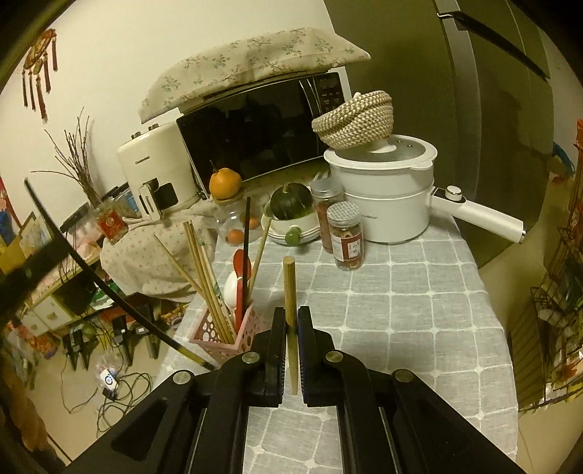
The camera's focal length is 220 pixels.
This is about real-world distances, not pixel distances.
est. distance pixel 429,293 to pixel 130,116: 110.1 cm
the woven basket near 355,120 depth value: 33.0 cm
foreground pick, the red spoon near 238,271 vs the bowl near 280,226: the red spoon
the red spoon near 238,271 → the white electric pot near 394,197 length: 28.2 cm
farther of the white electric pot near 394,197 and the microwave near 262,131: the microwave
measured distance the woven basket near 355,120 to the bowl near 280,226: 26.3 cm
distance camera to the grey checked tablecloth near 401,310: 32.4 cm
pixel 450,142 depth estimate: 39.8 cm
